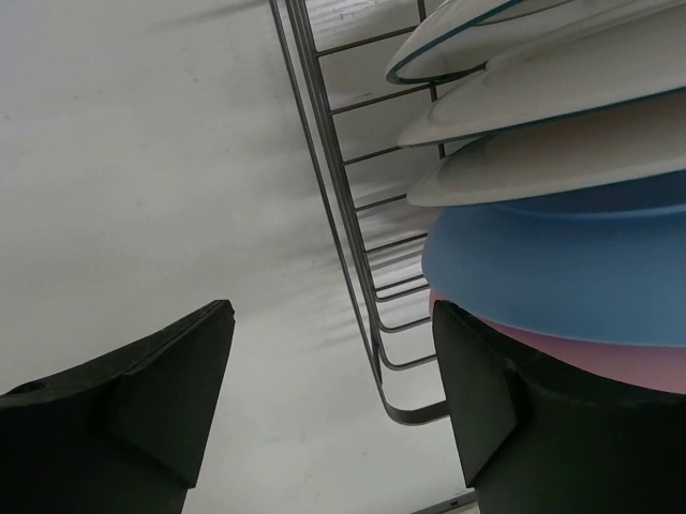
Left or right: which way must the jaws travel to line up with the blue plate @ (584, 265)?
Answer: right
